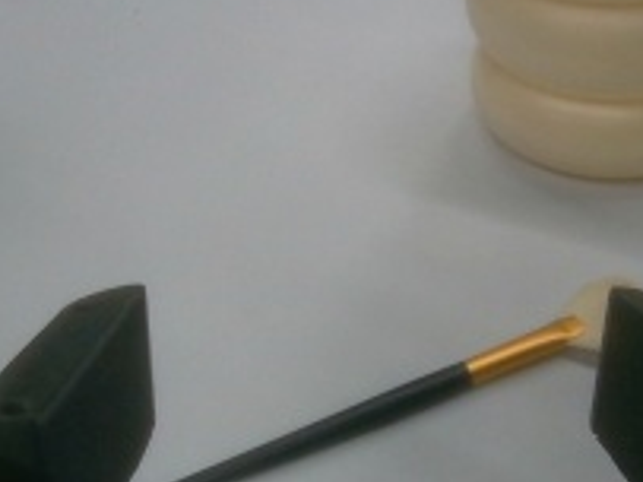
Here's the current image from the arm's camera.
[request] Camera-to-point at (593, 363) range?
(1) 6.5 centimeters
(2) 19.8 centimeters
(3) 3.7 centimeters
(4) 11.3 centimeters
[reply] (2) 19.8 centimeters
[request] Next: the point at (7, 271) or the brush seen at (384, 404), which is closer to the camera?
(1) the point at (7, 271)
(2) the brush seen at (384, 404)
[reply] (2) the brush seen at (384, 404)
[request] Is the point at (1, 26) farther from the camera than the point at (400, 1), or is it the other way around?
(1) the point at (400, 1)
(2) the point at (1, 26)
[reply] (2) the point at (1, 26)
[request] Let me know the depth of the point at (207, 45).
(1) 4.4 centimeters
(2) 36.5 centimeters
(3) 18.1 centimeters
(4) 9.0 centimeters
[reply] (2) 36.5 centimeters
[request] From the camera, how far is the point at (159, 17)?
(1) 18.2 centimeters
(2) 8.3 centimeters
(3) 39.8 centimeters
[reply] (3) 39.8 centimeters
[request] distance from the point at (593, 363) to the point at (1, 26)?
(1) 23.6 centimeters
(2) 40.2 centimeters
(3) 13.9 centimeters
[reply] (2) 40.2 centimeters
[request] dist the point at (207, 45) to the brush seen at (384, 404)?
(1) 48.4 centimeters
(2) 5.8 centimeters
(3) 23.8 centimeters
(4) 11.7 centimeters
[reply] (3) 23.8 centimeters
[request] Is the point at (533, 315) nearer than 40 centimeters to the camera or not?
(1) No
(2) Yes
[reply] (2) Yes
